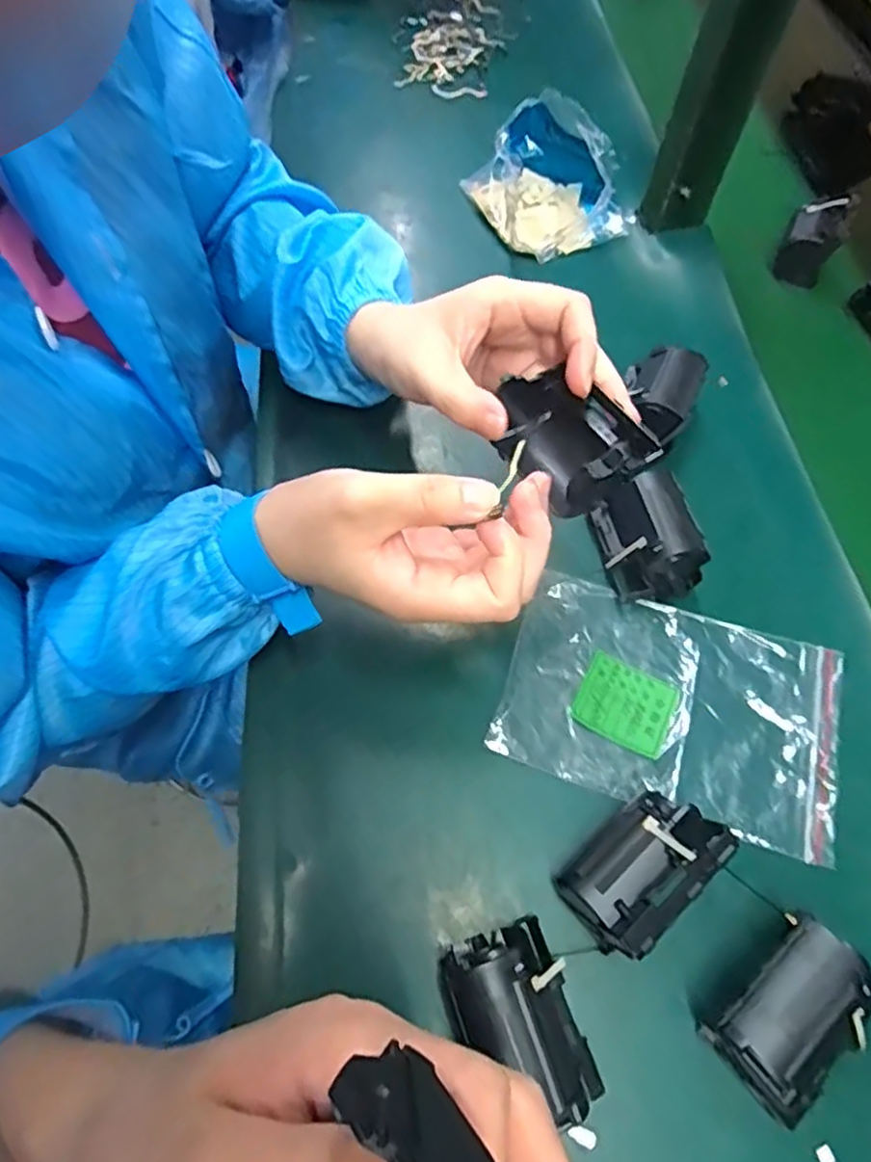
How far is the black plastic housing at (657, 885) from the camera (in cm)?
30.5
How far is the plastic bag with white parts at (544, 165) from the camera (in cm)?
53.7
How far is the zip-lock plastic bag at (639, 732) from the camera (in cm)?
36.4
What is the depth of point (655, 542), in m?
0.37
